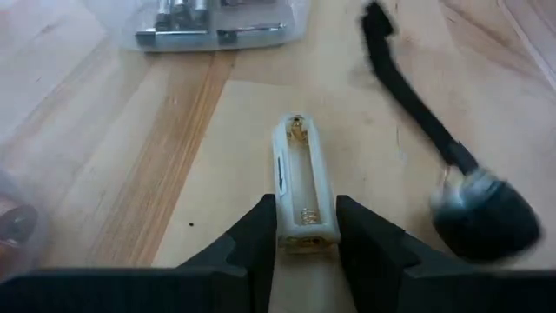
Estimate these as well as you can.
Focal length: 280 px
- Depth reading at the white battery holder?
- 0.105 m
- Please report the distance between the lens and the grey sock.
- not in view
